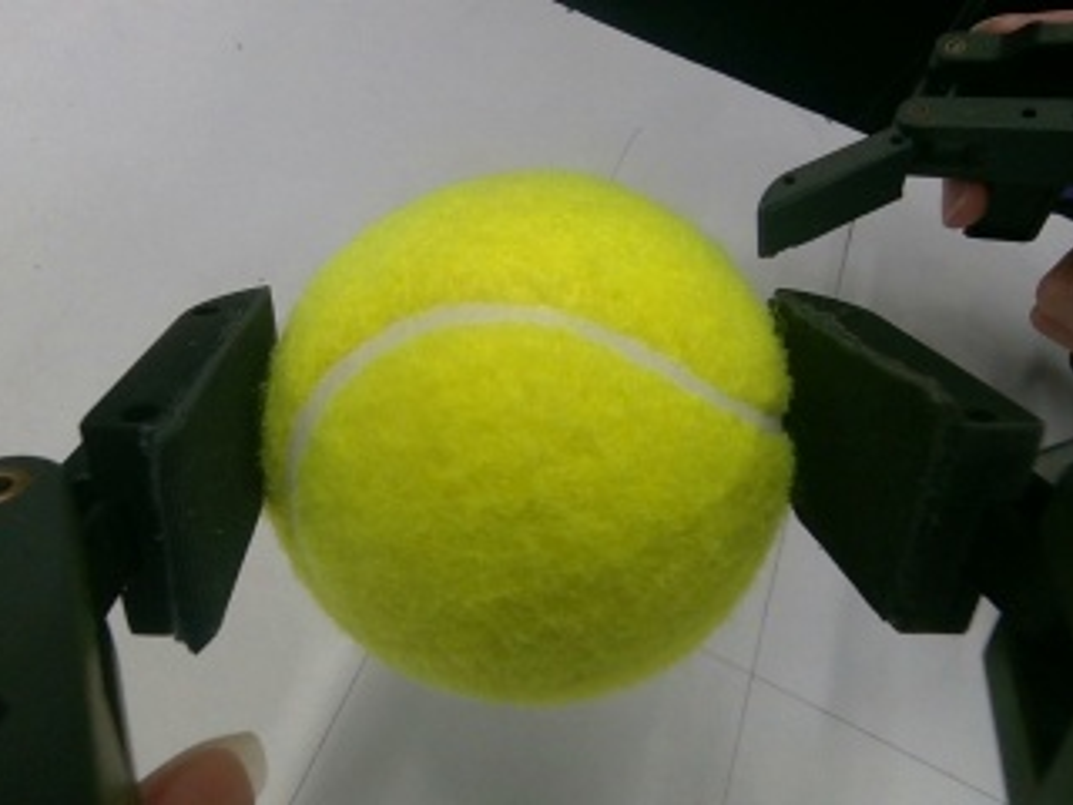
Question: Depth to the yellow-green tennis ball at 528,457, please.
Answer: Around 8cm

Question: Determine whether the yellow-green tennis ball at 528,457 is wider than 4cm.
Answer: Yep

